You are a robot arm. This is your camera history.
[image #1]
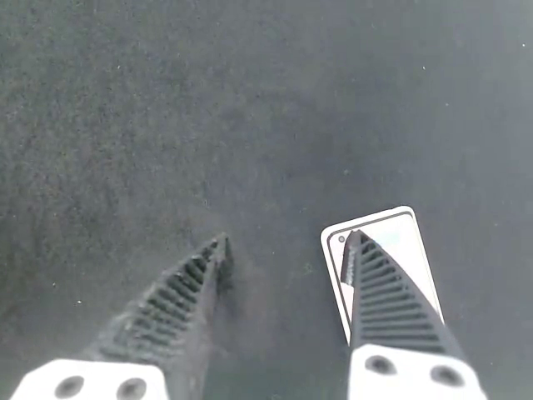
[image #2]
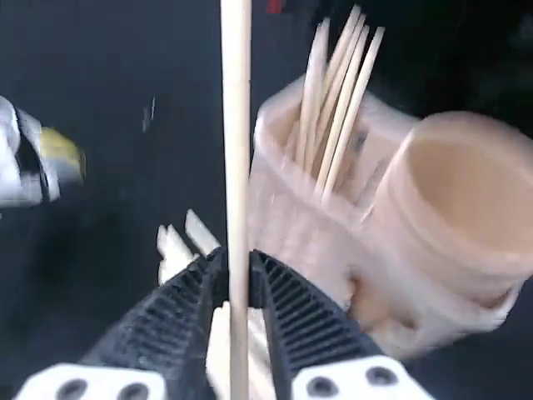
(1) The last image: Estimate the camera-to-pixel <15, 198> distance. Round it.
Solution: 13 inches
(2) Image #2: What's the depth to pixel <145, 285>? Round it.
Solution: 12 inches
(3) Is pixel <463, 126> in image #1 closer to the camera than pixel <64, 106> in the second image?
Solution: Yes
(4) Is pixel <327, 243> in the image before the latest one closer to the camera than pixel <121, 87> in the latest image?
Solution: Yes
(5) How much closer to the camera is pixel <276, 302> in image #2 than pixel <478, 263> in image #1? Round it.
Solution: 7 inches
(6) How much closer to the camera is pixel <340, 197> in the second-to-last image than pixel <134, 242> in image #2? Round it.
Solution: 2 inches
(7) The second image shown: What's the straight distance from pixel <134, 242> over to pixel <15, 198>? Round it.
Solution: 4 inches
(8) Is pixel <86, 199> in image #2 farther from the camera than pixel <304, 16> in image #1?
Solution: Yes
